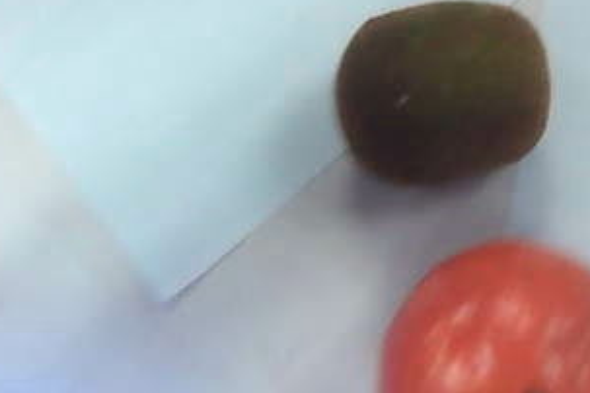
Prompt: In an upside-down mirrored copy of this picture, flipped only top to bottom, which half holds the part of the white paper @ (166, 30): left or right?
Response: left

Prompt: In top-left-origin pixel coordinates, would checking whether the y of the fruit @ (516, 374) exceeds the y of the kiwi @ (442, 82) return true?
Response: yes

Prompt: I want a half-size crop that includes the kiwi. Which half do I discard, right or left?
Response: left

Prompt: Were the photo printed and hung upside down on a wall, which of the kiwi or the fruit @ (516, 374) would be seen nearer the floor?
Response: the kiwi

